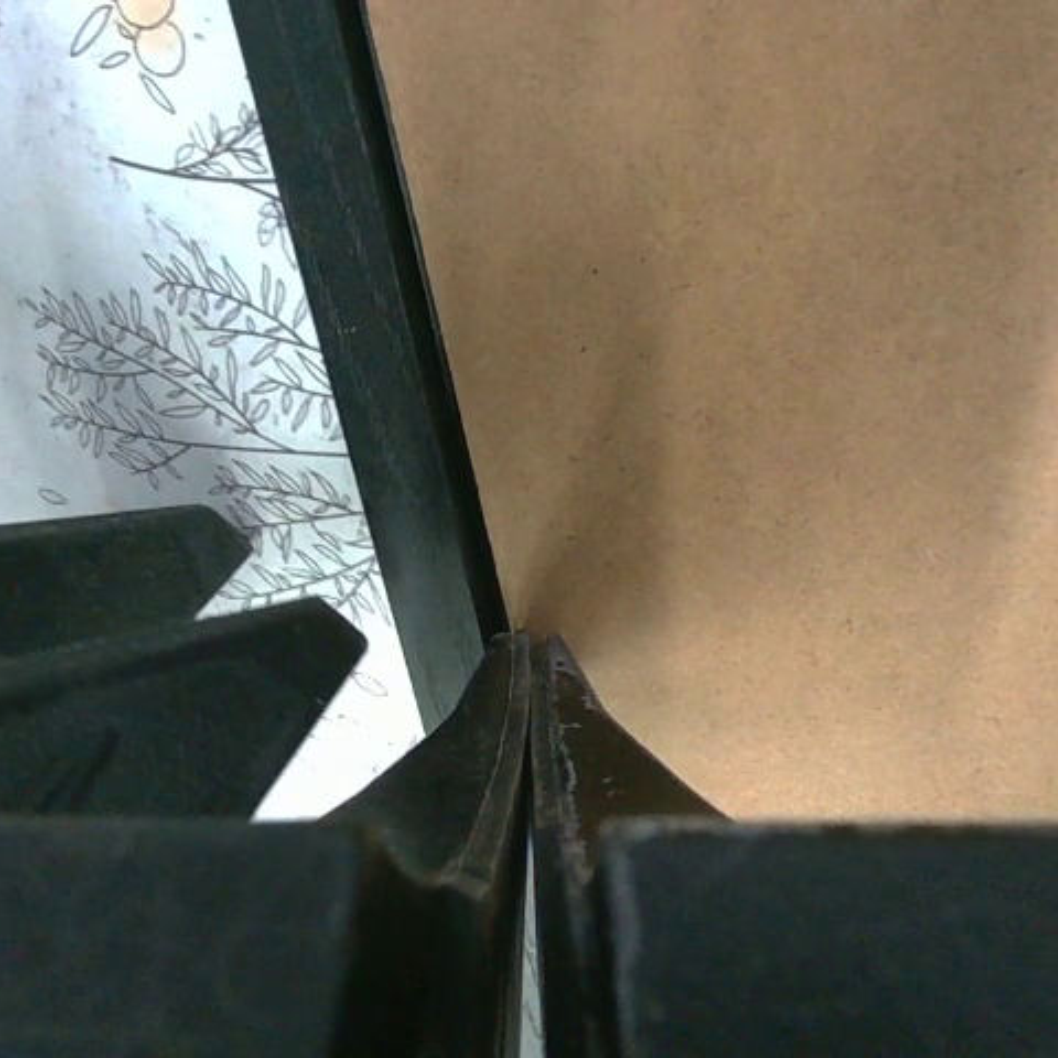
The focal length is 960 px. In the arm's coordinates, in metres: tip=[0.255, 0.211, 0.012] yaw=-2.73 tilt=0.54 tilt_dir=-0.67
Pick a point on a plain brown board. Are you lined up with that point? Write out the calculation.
Plain brown board: at (953, 292)
Spot straight below the gripper: (542, 640)
Error right in the picture ~ 0.052 m
Error up in the picture ~ 0.057 m
Picture right, in the arm's axes = (cos(yaw), sin(yaw)) = (cos(-2.73), sin(-2.73)) = (-0.916, -0.400)
Picture up, in the arm's axes = (-sin(yaw), cos(yaw)) = (0.400, -0.916)
Move = error right * picture right + error up * picture up = 0.052 * (-0.916, -0.400) + 0.057 * (0.400, -0.916) = (-0.025, -0.073) m
Goal = tip + move = (0.255, 0.211) + (-0.025, -0.073) = (0.230, 0.138) m
Distance to move = sqrt((-0.025)**2 + (-0.073)**2) = 0.077 m
Lined up (within 0.02 m)? 0.077 >= 0.02, so no
